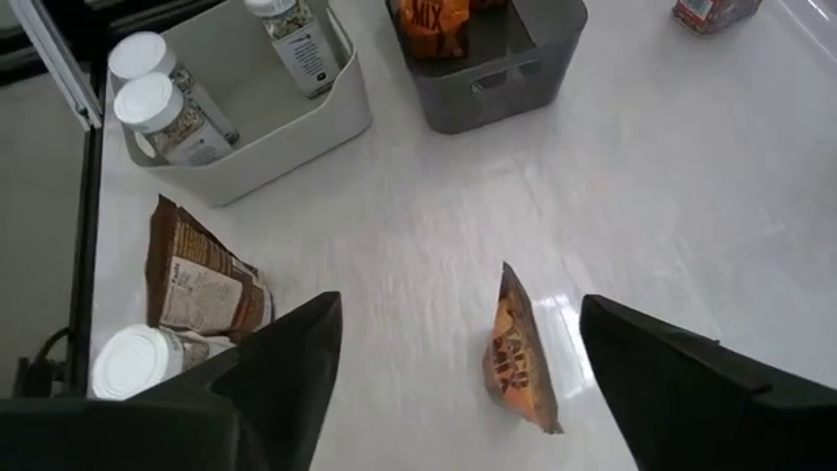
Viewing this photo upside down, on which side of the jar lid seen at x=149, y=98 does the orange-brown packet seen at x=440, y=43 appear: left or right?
left

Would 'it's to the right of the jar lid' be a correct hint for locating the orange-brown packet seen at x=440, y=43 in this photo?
yes

